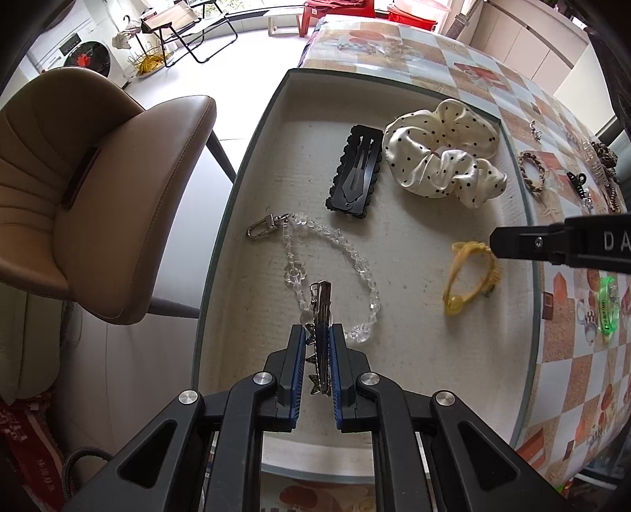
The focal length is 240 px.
**Depth-wise, pixel <220, 114> or pixel <284, 342>: which comes first? Reply in plain English.**
Pixel <284, 342> is in front.

**From the camera, how far is pixel <120, 338>? Reply in plain English.**
The camera is 69.4 cm from pixel <120, 338>.

**depth of pixel <239, 214>
Reply in plain English.**
The depth is 14.3 cm.

**Which lies at the greater depth: pixel <295, 84> or pixel <480, 172>? Reply in plain English.**
Pixel <295, 84>, I'd say.

**How far does pixel <384, 123> lie from the point of view of this shot? Reply in plain English.**
I'd estimate 18.1 cm.

